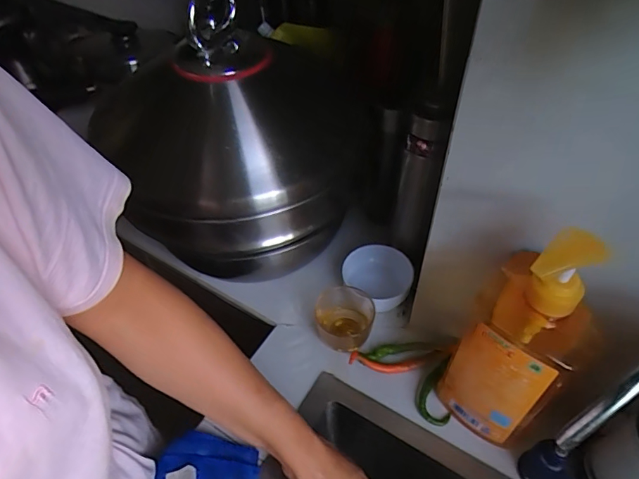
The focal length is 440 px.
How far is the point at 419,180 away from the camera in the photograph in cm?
51.5

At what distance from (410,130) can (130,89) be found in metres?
0.579

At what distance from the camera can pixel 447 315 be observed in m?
0.483

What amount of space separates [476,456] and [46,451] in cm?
38.3

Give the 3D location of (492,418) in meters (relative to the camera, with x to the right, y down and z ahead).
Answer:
(0.163, 0.168, 0.418)

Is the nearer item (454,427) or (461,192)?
(461,192)

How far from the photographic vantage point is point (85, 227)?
0.291m

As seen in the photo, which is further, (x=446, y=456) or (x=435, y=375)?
(x=435, y=375)

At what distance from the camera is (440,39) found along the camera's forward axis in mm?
516

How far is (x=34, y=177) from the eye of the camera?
244 millimetres

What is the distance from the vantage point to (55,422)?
0.798ft

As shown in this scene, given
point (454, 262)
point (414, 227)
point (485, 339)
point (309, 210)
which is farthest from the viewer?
point (414, 227)

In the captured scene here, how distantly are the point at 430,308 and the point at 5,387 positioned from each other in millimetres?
391

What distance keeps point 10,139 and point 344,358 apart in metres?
0.563

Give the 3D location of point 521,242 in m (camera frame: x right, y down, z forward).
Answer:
(0.170, 0.003, 0.374)

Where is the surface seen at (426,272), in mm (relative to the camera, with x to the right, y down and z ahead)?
(111, 34, 462)

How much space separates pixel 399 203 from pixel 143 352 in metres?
0.345

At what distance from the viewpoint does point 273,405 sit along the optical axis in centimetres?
38.3

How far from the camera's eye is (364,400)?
494mm

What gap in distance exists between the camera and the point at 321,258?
656 millimetres

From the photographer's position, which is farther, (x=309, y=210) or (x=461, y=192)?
(x=309, y=210)

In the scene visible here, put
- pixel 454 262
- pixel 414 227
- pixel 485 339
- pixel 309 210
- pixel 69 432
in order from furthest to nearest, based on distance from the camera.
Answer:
pixel 414 227
pixel 309 210
pixel 454 262
pixel 485 339
pixel 69 432

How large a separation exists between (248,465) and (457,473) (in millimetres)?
208
